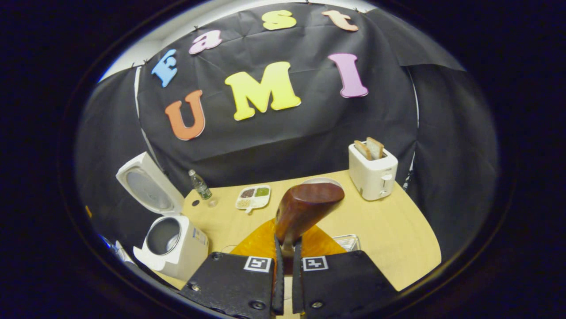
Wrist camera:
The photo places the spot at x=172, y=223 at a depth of 30 centimeters.
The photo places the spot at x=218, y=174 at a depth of 81 centimeters.
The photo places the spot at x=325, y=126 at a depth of 68 centimeters.
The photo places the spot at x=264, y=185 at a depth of 65 centimeters.
